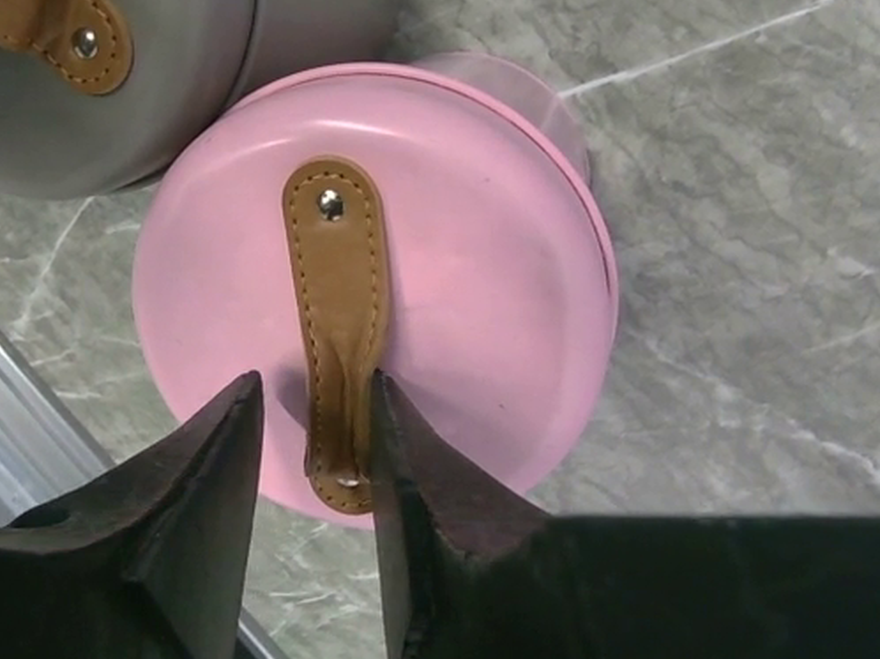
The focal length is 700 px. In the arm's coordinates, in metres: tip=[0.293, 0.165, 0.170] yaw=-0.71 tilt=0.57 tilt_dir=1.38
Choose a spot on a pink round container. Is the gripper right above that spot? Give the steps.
Pink round container: pixel (472, 152)
Spot straight below the gripper: (313, 389)
Offset right in the picture ≈ 0.031 m
Offset up in the picture ≈ 0.052 m
Picture right, in the arm's axes = (cos(yaw), sin(yaw)) = (cos(-0.71), sin(-0.71)) = (0.758, -0.652)
Picture up, in the arm's axes = (-sin(yaw), cos(yaw)) = (0.652, 0.758)
Move = offset right × picture right + offset up × picture up = 0.031 × (0.758, -0.652) + 0.052 × (0.652, 0.758) = (0.057, 0.019) m
Goal = tip + move = (0.293, 0.165) + (0.057, 0.019) = (0.350, 0.184) m
Distance to move = √(0.057² + 0.019²) = 0.060 m
Lined up (within 0.02 m)? 0.060 ≥ 0.02, so no
